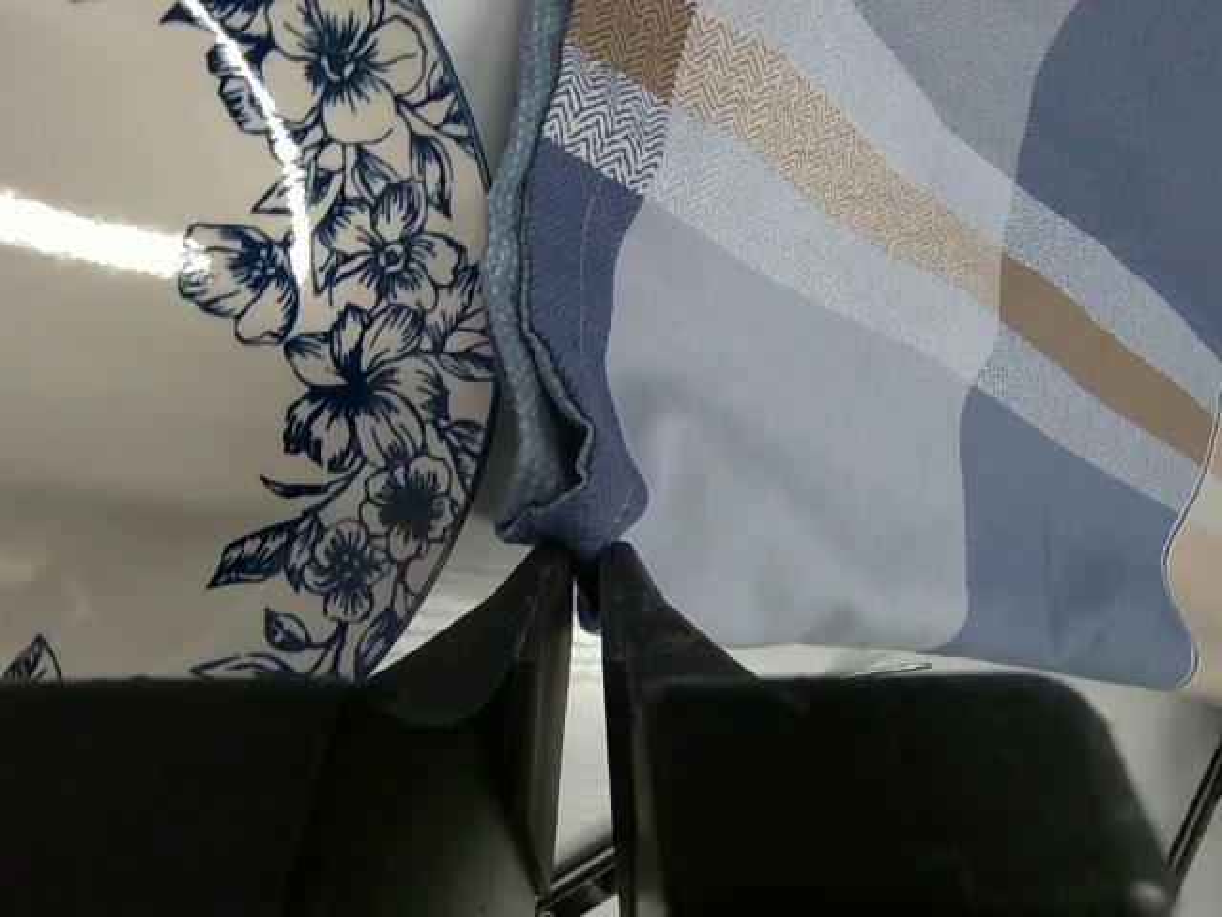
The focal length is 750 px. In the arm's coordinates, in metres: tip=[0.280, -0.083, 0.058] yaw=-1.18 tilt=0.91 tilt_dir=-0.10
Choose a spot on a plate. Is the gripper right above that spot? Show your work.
Plate: pixel (249, 386)
Where the gripper would land: (587, 550)
Offset right in the image ≈ -0.056 m
Offset up in the image ≈ 0.033 m
Image right, in the arm's axes = (cos(yaw), sin(yaw)) = (cos(-1.18), sin(-1.18)) = (0.381, -0.925)
Image up, in the arm's axes = (-sin(yaw), cos(yaw)) = (0.925, 0.381)
Move = offset right · image right + offset up · image up = -0.056 · (0.381, -0.925) + 0.033 · (0.925, 0.381) = (0.009, 0.064) m
Target = tip + move = (0.280, -0.083) + (0.009, 0.064) = (0.289, -0.019) m
Distance to move = √(0.009² + 0.064²) = 0.065 m
Lined up (within 0.02 m)? 0.065 ≥ 0.02, so no
